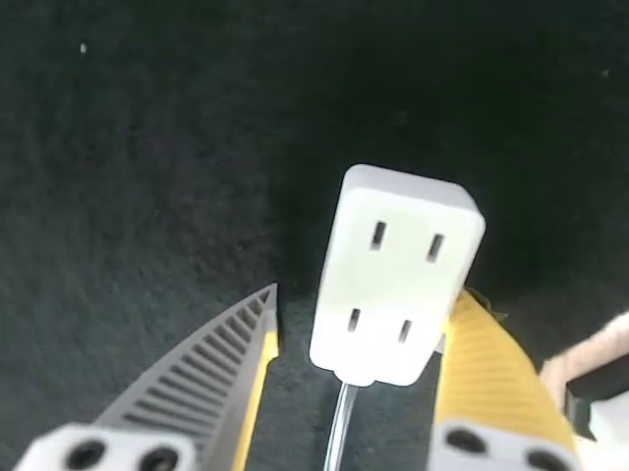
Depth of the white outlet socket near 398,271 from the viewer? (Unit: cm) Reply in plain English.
It's 10.1 cm away.
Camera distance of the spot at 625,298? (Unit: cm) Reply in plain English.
Estimated at 12.1 cm.
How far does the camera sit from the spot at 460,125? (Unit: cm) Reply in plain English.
Its depth is about 11.1 cm.
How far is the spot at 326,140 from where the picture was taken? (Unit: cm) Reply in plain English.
Its depth is about 11.6 cm.
